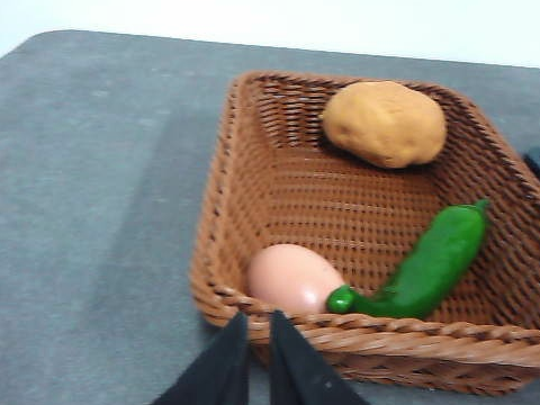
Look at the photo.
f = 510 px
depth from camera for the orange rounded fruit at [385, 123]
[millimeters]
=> roughly 374 millimeters
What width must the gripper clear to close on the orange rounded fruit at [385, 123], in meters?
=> roughly 0.063 meters
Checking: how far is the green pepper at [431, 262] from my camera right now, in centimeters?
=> roughly 27.6 centimeters
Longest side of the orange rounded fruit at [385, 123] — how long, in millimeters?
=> roughly 92 millimeters
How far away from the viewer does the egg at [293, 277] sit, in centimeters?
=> roughly 24.5 centimeters
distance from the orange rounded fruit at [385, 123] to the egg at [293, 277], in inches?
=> roughly 7.0 inches
